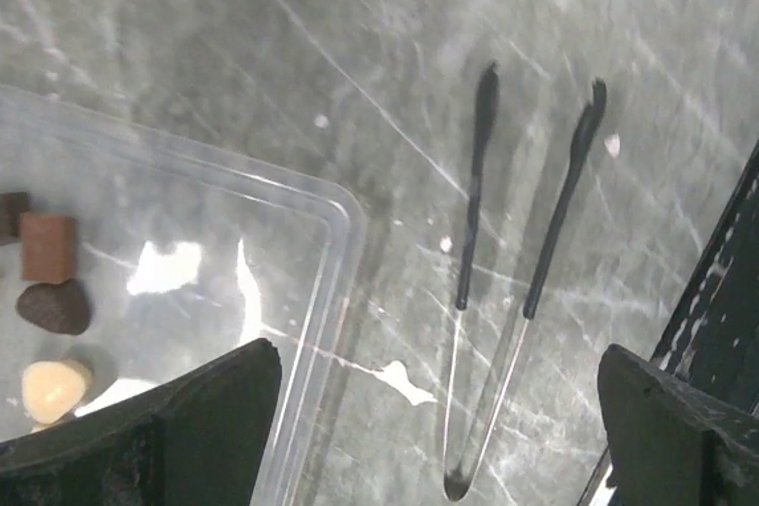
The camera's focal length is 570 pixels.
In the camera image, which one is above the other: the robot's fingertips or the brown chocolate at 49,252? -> The brown chocolate at 49,252 appears above the robot's fingertips in the camera image.
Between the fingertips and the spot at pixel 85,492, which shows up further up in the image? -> The fingertips are further up in the image.
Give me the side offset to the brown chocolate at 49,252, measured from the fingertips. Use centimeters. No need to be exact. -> 21 centimeters to the left, more or less.
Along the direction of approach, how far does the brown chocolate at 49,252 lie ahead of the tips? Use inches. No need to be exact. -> 5 inches in the pointing direction.
